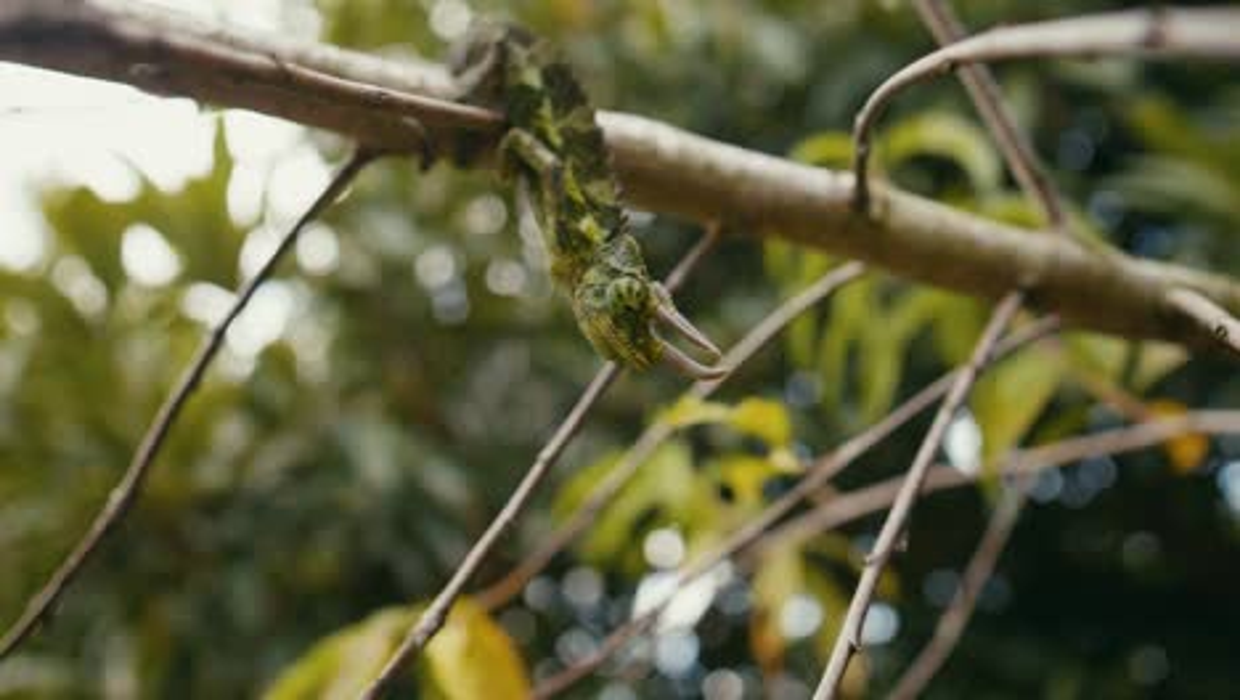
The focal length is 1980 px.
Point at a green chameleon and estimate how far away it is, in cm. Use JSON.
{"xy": [573, 197], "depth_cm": 62.2}
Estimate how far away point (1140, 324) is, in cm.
77.3
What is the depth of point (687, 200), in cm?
69.2
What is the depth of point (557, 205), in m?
0.62
